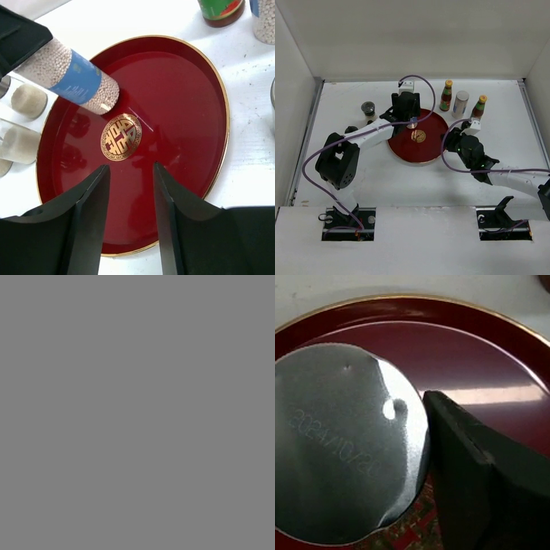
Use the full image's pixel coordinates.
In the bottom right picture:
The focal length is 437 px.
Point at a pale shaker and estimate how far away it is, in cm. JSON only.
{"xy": [331, 452], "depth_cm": 12.4}
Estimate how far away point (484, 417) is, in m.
0.289
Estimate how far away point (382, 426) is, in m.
0.125
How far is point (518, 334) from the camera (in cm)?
28.3
